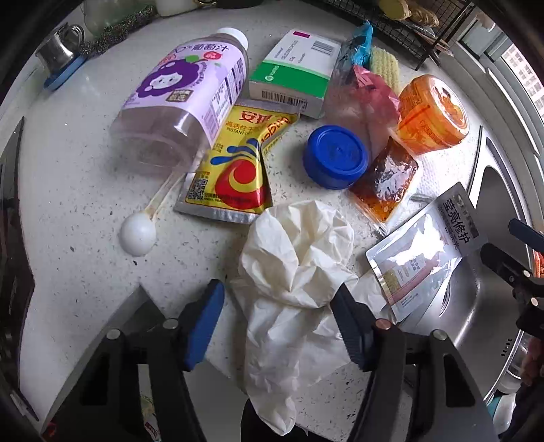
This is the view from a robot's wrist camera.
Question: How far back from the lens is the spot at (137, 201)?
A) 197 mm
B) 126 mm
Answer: B) 126 mm

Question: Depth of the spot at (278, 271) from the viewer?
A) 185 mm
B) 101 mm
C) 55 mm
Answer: B) 101 mm

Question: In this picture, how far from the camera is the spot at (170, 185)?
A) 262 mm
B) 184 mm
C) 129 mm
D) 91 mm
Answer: C) 129 mm

